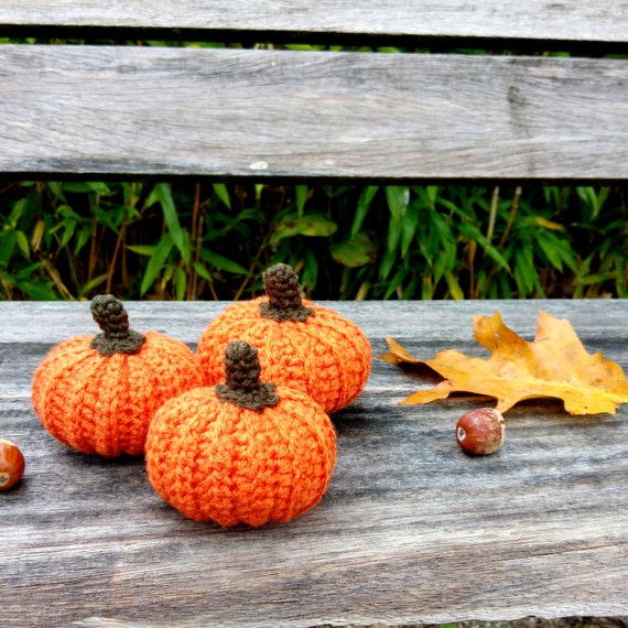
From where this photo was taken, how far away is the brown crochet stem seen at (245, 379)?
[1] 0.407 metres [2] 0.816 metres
[1] 0.407 metres
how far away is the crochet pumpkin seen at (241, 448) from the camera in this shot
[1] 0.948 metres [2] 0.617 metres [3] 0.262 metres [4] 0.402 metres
[4] 0.402 metres
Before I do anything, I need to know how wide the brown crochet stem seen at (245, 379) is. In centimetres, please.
1.9 centimetres
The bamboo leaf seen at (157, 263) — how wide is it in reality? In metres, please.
0.013 metres
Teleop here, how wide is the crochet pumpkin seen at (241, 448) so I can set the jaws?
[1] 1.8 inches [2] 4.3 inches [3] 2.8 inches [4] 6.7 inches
[3] 2.8 inches
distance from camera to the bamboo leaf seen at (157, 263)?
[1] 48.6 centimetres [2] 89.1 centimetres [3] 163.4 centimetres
[2] 89.1 centimetres
